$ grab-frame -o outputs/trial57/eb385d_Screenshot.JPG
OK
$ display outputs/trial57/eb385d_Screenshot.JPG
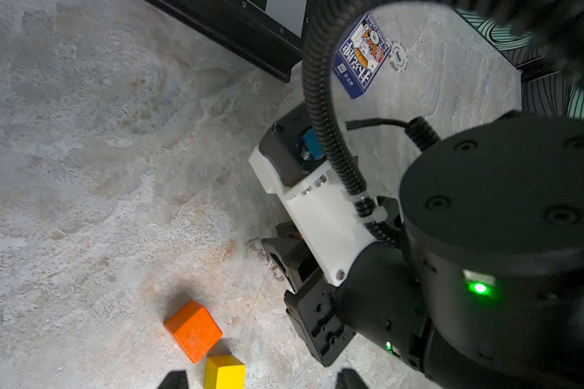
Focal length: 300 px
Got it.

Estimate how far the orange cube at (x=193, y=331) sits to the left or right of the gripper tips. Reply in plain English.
Something like 49 millimetres left.
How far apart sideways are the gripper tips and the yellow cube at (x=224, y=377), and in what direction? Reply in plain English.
28 millimetres left, more or less.
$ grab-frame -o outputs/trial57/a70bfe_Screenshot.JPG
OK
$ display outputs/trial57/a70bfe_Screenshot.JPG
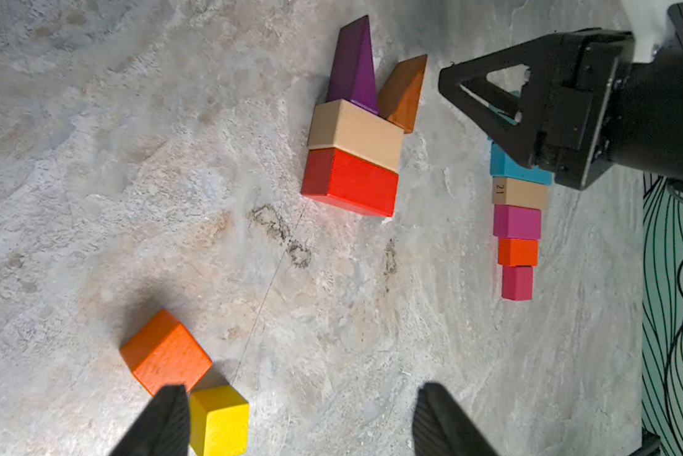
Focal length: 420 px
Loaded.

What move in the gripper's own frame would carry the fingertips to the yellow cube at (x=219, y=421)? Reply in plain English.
Shift 41 millimetres left, 120 millimetres down and 75 millimetres forward.
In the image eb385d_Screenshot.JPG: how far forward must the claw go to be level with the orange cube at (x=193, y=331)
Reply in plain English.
98 millimetres more.
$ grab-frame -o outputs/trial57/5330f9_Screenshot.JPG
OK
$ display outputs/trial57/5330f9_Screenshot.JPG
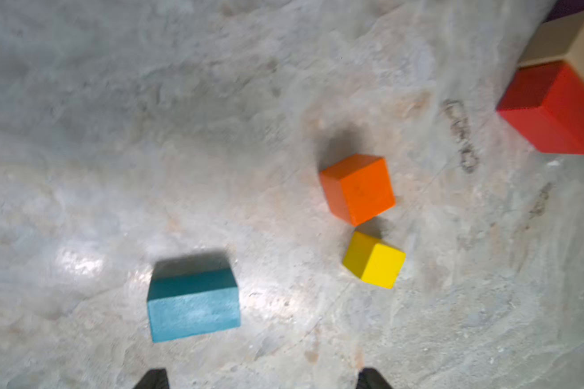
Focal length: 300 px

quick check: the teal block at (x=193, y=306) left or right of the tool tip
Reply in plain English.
I'd say left.
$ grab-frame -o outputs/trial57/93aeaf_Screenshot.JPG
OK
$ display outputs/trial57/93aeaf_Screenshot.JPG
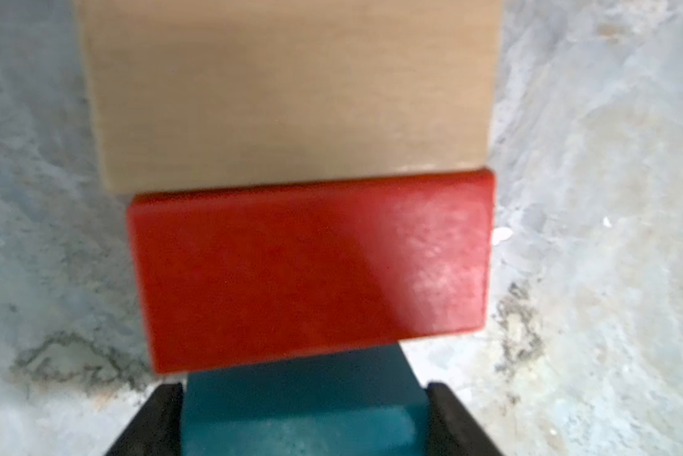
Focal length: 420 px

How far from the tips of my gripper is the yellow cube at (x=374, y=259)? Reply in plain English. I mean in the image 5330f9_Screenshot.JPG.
Around 117 millimetres to the yellow cube at (x=374, y=259).
